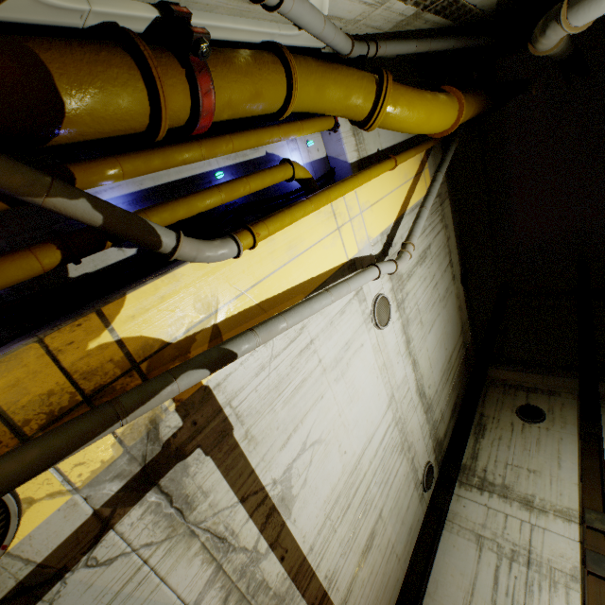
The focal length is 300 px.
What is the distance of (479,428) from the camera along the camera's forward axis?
10.8 meters

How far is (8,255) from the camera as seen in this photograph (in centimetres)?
239

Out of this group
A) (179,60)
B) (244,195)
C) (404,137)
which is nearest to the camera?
(179,60)

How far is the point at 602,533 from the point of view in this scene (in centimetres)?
732

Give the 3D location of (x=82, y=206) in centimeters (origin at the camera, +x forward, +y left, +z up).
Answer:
(236, 171, 75)

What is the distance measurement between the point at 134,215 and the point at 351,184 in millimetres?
3665

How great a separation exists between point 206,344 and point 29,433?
166cm

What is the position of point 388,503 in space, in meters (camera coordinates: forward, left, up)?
(7.09, -2.00, -4.71)

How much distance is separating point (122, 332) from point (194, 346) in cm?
78

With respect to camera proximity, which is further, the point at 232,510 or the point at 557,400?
the point at 557,400

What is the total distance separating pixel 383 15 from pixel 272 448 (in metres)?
7.29

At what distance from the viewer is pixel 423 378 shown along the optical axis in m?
8.83

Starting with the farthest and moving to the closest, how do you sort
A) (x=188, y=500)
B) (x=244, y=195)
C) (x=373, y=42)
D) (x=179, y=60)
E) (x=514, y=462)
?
(x=514, y=462), (x=373, y=42), (x=244, y=195), (x=188, y=500), (x=179, y=60)

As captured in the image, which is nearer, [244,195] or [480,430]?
[244,195]

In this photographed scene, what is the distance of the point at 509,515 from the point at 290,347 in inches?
339

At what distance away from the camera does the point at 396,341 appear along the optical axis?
24.5 ft

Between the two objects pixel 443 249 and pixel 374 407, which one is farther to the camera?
pixel 443 249

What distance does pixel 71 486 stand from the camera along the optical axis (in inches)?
103

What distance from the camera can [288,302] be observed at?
464 centimetres

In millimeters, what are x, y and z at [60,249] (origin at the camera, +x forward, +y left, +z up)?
(2602, 2085, 459)

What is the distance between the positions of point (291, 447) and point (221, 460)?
50.4 inches

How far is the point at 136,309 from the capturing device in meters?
3.02

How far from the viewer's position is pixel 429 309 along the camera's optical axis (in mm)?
9203
